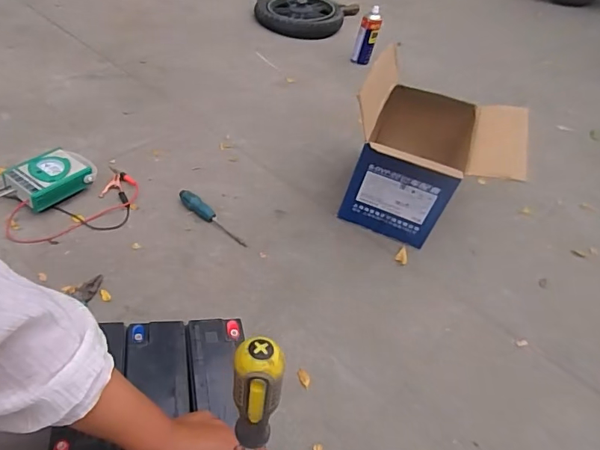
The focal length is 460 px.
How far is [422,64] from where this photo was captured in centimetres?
177.0

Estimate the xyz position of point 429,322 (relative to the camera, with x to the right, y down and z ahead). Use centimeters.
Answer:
(23.5, 18.4, 91.4)

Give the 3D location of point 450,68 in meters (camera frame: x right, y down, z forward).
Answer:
(0.519, -0.559, 1.769)

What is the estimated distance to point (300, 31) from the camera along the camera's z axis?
71.83 inches

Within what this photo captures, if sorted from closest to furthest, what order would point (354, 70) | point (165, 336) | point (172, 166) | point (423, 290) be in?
point (165, 336) → point (423, 290) → point (172, 166) → point (354, 70)

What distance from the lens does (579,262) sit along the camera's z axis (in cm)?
113.9

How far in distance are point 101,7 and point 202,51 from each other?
1.830 feet

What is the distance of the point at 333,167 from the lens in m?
1.21

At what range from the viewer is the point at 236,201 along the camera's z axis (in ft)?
3.41

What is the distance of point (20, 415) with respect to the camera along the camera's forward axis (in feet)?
1.06

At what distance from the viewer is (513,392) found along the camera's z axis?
2.757 ft

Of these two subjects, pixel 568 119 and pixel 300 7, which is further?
pixel 300 7

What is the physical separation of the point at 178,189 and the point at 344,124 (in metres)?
0.57

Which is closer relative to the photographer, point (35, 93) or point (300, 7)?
point (35, 93)

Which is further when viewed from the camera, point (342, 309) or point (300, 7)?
point (300, 7)

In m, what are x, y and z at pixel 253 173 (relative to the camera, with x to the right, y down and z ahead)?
(-0.119, -0.126, 1.127)

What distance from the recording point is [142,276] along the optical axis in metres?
0.83

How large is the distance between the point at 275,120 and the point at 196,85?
0.957 ft

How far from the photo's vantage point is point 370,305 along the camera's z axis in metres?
0.90

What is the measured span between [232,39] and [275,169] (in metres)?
0.78

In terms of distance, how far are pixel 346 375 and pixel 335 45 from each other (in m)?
1.40

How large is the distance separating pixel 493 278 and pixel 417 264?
15.6cm

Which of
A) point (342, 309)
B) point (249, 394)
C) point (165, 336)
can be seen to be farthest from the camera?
point (342, 309)
